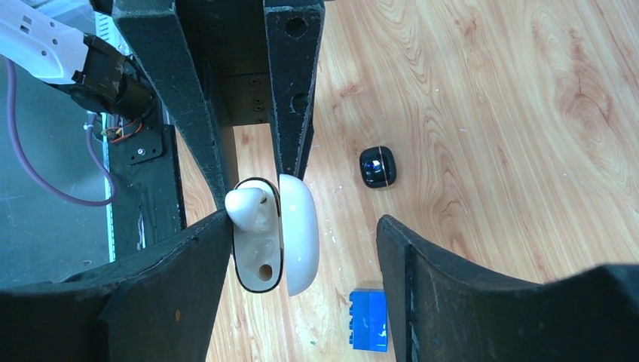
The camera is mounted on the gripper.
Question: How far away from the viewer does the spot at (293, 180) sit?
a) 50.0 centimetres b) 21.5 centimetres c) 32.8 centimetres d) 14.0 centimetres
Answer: d

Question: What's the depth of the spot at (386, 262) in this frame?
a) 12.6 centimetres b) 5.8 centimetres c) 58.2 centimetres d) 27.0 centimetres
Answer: a

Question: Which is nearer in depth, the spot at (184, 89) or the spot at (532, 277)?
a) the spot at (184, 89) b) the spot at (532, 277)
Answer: a

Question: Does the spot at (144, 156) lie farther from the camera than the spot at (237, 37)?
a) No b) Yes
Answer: b

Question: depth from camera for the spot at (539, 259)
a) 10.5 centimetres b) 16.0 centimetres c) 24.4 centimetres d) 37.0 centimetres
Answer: d

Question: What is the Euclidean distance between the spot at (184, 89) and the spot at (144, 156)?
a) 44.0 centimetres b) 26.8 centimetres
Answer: a

